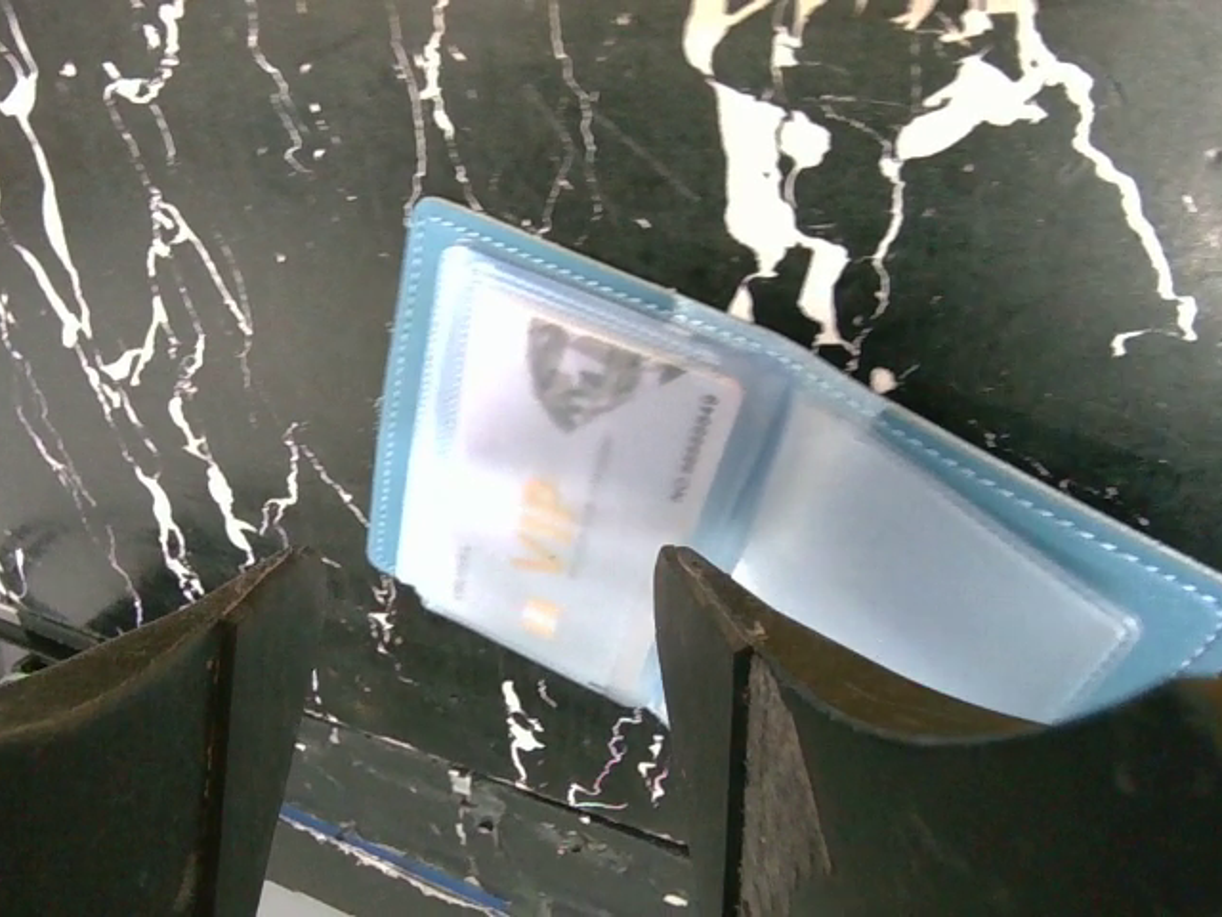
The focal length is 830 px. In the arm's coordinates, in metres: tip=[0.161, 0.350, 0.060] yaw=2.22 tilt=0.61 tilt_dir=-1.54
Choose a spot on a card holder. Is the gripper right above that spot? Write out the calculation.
Card holder: pixel (611, 425)
Where the gripper would land: (559, 485)
Error right in the picture ≈ 0.011 m
Error up in the picture ≈ 0.017 m
Picture right, in the arm's axes = (cos(yaw), sin(yaw)) = (cos(2.22), sin(2.22)) = (-0.605, 0.797)
Picture up, in the arm's axes = (-sin(yaw), cos(yaw)) = (-0.797, -0.605)
Move = error right · picture right + error up · picture up = 0.011 · (-0.605, 0.797) + 0.017 · (-0.797, -0.605) = (-0.020, -0.002) m
Target = tip + move = (0.161, 0.350) + (-0.020, -0.002) = (0.141, 0.348) m
Length of the move = √((-0.020)² + (-0.002)²) = 0.02010 m
Lined up (within 0.02 m)? 0.02010 ≥ 0.02, so no
